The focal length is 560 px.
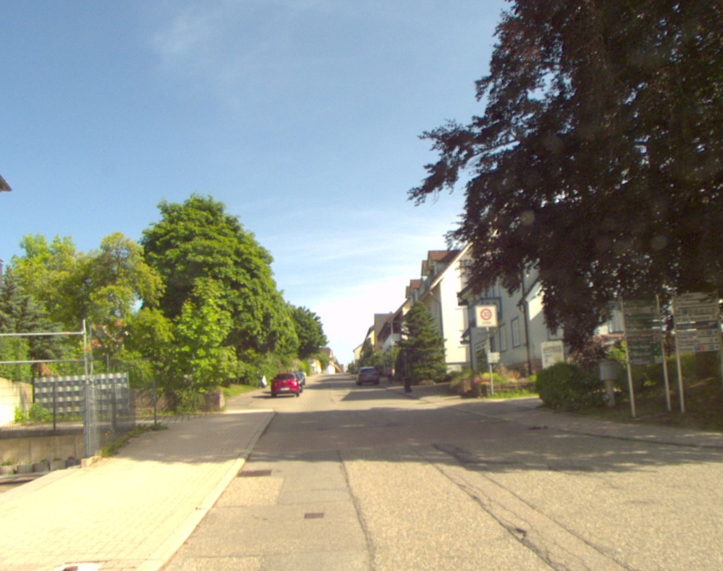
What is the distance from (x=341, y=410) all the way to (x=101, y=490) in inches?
545

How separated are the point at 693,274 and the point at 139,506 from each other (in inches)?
445

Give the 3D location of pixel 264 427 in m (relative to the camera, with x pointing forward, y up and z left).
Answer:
(15.86, -4.08, 2.80)

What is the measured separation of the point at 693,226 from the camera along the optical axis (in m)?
11.7

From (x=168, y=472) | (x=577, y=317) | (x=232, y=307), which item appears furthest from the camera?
(x=232, y=307)

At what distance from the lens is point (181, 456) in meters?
11.1

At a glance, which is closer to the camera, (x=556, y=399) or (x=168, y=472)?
(x=168, y=472)

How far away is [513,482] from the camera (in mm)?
7490

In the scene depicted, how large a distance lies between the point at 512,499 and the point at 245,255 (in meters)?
25.4

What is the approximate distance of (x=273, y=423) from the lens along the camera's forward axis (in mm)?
17388

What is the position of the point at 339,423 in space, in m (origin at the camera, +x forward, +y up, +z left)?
(16.53, -4.14, 0.69)

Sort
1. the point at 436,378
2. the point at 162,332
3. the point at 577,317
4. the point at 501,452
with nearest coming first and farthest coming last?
the point at 501,452 < the point at 577,317 < the point at 162,332 < the point at 436,378

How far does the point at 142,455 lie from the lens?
11360 millimetres

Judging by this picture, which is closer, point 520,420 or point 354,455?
point 354,455

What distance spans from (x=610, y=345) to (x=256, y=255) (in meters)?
18.4

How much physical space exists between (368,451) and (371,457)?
87 centimetres

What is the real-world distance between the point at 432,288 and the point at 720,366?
3026cm

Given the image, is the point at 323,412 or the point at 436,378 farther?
the point at 436,378

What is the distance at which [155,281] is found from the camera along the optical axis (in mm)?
25816

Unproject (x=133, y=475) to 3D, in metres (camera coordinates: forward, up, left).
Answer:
(9.13, -3.17, 3.81)

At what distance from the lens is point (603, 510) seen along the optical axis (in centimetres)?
590

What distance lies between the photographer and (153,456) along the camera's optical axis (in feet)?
36.7

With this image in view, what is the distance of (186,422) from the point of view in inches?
713
